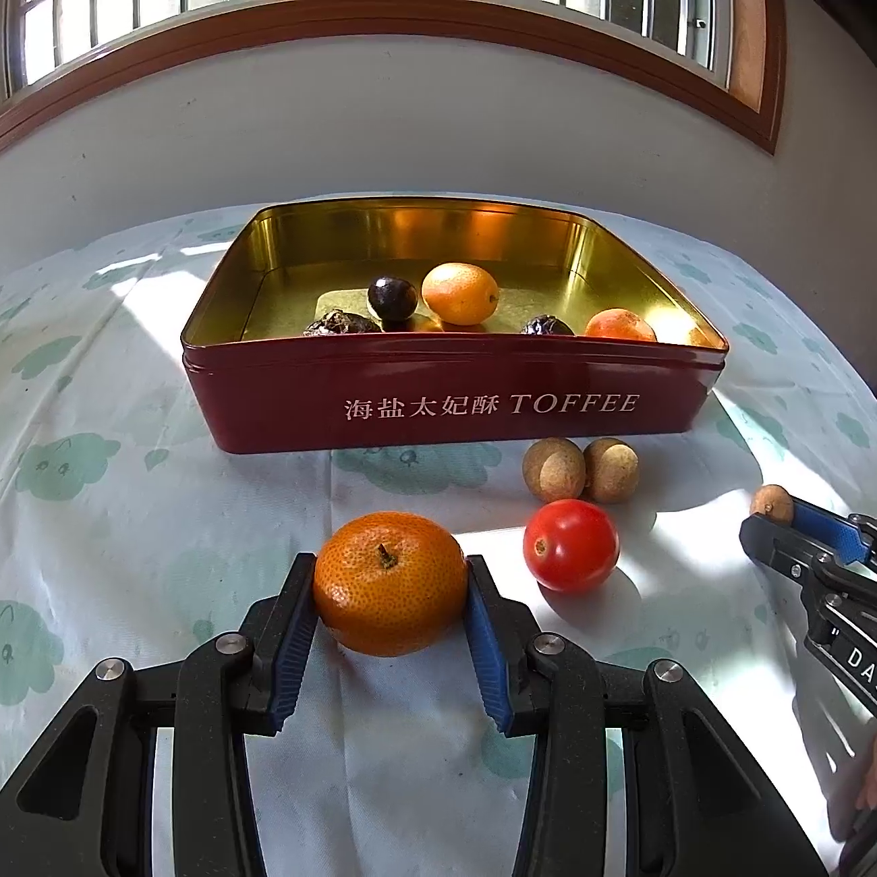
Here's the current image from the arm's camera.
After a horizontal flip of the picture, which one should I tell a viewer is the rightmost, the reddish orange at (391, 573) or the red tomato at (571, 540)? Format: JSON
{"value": "the reddish orange"}
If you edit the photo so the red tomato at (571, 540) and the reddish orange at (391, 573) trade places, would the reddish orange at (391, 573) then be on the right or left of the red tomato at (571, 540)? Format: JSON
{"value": "right"}
